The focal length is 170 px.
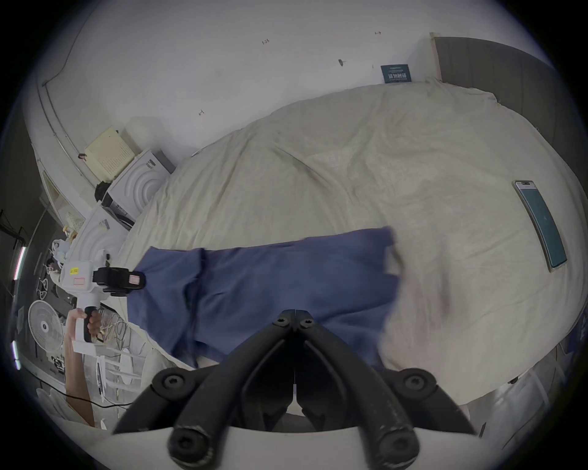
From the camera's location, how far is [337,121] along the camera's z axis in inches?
16.42

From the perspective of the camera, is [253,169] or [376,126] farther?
[253,169]

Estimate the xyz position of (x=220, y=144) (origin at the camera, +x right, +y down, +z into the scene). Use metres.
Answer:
(-0.421, -0.520, 0.855)

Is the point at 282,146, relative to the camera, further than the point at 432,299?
Yes

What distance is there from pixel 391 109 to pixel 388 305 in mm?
513

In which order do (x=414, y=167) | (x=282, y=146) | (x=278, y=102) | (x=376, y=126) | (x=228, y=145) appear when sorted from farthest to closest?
(x=278, y=102)
(x=228, y=145)
(x=282, y=146)
(x=376, y=126)
(x=414, y=167)

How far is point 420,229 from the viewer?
173mm

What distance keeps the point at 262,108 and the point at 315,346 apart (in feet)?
4.040

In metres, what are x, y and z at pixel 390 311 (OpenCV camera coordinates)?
(0.094, 0.074, 0.141)

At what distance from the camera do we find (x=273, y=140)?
1.585 feet

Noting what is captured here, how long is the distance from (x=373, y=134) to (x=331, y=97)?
62.5 cm

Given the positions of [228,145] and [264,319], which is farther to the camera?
[228,145]

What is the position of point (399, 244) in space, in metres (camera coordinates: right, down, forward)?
(0.120, 0.011, 0.174)

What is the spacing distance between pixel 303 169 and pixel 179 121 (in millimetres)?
1360

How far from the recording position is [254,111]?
93.5 centimetres

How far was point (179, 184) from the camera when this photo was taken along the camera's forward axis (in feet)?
2.353

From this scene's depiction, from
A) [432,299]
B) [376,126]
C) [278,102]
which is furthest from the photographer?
[278,102]

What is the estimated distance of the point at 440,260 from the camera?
5.65 inches

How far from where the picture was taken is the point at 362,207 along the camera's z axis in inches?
8.68

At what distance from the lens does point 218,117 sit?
975 millimetres

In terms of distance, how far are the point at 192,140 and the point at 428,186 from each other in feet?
5.092

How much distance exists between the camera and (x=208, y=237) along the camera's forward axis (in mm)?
326

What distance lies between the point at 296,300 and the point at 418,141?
0.353m
